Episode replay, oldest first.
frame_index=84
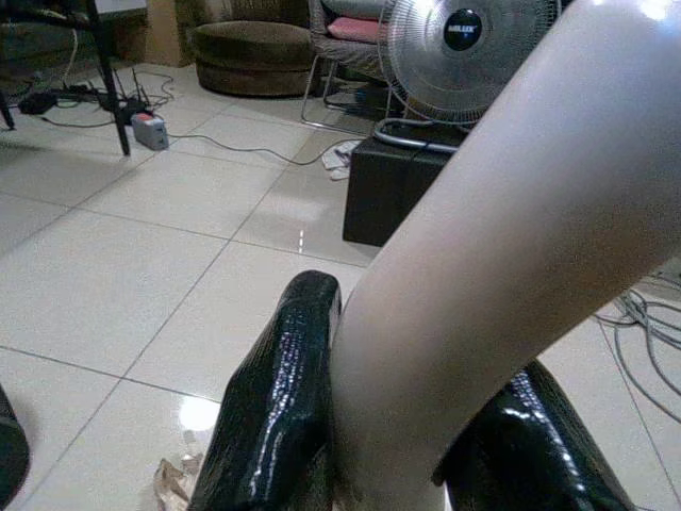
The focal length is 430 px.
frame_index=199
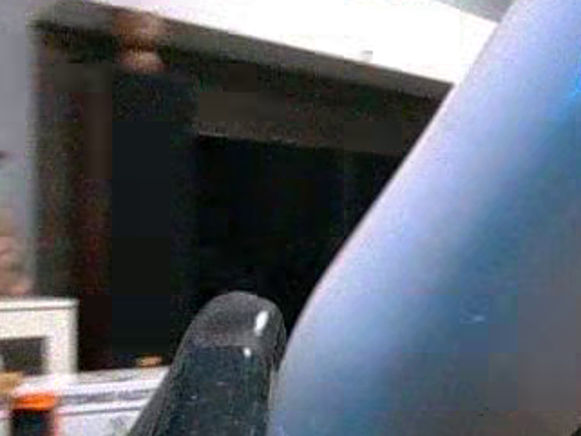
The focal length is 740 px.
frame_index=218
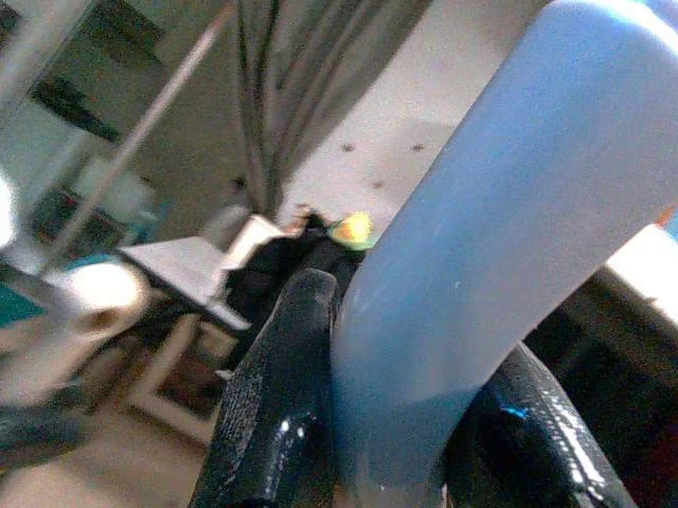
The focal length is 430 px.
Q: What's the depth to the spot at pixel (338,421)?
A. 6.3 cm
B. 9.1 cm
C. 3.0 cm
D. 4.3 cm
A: A.
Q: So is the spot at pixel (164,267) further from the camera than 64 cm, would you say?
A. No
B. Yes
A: B.
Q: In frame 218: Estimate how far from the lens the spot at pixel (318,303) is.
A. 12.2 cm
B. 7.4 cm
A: B.
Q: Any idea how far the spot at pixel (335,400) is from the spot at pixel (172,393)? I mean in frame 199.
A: 1.5 cm
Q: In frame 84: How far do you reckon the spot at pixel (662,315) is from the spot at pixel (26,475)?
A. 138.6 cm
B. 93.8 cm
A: A.
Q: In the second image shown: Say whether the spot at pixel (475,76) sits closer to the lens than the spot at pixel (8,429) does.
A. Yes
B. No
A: A.
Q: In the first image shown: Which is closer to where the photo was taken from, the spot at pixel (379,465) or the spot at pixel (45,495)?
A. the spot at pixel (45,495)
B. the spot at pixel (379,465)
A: B.
